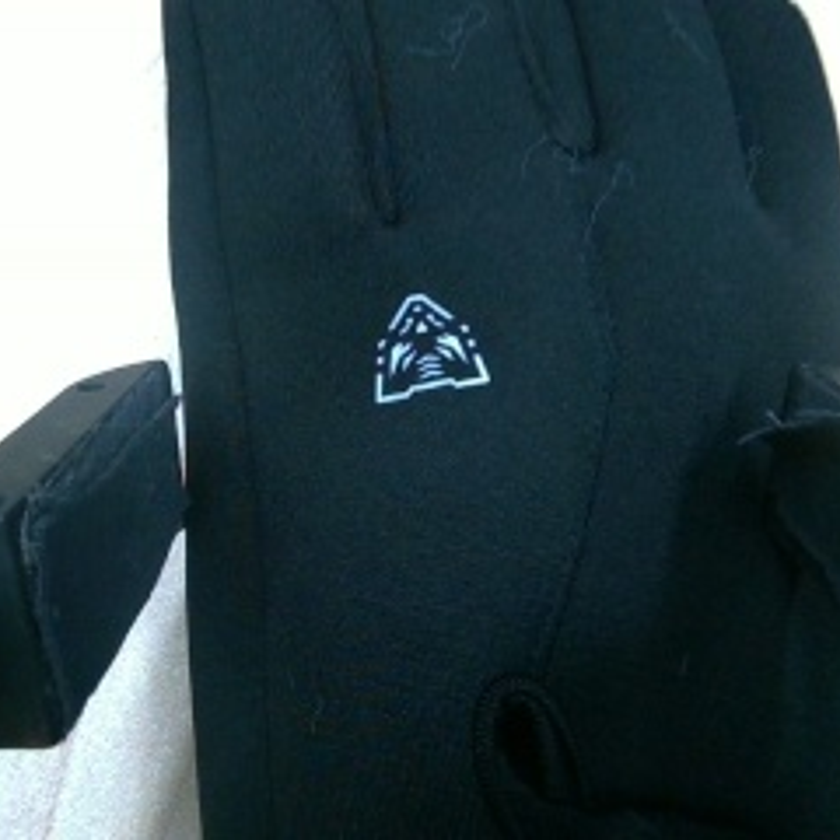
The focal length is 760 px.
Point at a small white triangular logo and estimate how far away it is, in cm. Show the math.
Position in the image: (432, 351)
Endpoints: (374, 354), (470, 335)
Size in the image = sqrt((470 - 374)**2 + (354 - 335)**2) = 98 px
Physical size ~ 1.4 cm
Depth = focal length * physical size / size in the image = 760 * 1.4 / 98 = 10.9 cm
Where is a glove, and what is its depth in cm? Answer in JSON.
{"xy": [453, 526], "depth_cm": 10.1}
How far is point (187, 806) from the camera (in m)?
0.098
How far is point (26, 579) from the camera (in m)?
0.067
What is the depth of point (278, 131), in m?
0.120
